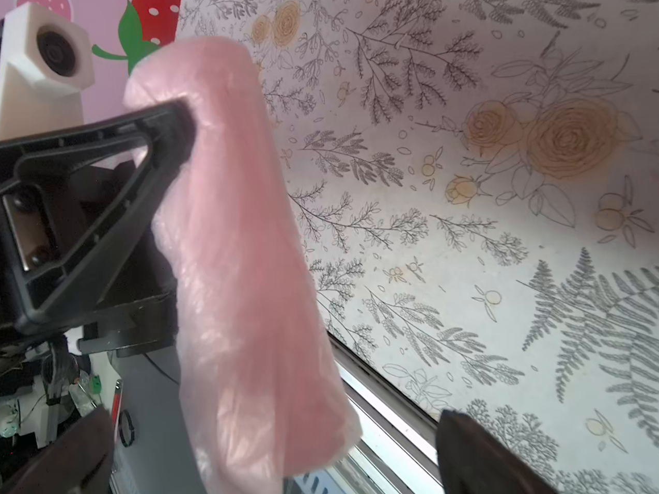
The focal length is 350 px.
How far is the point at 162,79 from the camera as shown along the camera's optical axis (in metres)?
0.106

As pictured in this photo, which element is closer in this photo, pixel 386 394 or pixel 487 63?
pixel 487 63

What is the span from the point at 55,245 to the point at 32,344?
5.1 centimetres

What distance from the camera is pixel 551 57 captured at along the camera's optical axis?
0.707 ft

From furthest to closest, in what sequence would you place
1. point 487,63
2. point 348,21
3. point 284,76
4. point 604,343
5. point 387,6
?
1. point 284,76
2. point 348,21
3. point 387,6
4. point 487,63
5. point 604,343

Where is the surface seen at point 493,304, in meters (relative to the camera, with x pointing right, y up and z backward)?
(0.098, -0.033, -0.235)

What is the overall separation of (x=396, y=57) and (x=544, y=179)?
0.130 m

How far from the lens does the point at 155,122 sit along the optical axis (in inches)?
4.09

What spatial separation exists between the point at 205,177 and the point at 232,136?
0.59 inches

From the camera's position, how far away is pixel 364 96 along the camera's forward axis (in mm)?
287

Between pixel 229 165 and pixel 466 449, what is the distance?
0.314ft

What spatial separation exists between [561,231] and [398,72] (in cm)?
14.6

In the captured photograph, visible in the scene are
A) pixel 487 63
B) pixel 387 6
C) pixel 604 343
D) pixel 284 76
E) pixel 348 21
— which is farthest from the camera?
pixel 284 76

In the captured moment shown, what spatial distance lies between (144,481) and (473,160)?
669mm

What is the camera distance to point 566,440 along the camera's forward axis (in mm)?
216

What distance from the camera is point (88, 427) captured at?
3.10 inches

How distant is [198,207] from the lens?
0.351 ft

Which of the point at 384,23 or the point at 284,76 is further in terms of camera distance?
the point at 284,76

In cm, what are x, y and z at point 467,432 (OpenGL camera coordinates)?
(3.2, -4.2, -9.2)

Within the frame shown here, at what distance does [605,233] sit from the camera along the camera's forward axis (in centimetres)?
20.4

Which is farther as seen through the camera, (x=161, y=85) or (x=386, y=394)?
(x=386, y=394)

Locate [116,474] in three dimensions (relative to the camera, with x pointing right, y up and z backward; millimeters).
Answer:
(-428, -427, -639)

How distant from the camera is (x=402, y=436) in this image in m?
0.273
